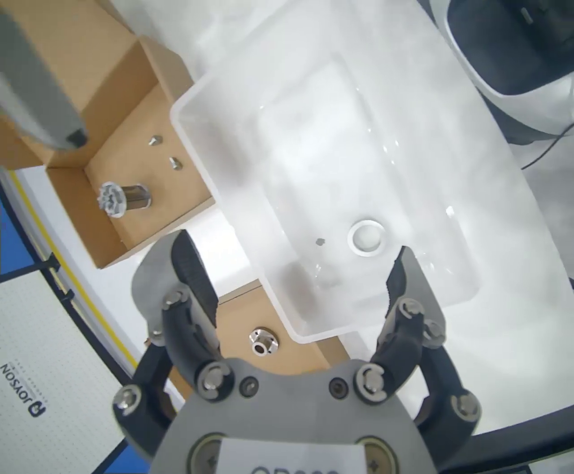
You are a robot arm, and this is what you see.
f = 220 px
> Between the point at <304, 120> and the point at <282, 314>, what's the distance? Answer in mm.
About 241 mm.
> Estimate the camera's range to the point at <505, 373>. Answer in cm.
About 28.0 cm.
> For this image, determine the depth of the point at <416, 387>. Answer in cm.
About 33.0 cm.
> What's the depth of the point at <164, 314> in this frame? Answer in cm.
About 8.0 cm.
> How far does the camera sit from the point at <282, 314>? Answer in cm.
About 25.5 cm.
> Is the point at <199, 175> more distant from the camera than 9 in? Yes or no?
Yes.
